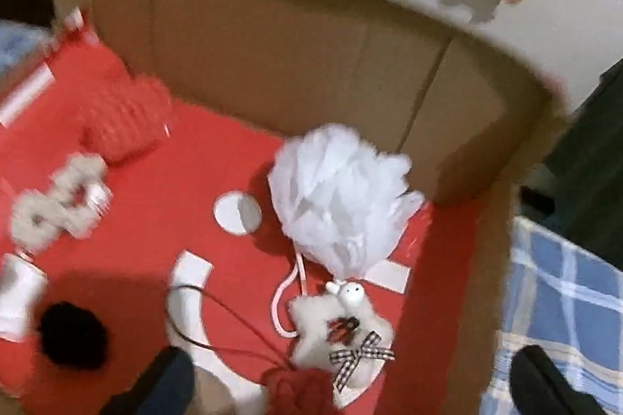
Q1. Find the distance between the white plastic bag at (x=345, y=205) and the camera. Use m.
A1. 0.225 m

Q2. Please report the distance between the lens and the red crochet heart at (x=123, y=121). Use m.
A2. 0.236 m

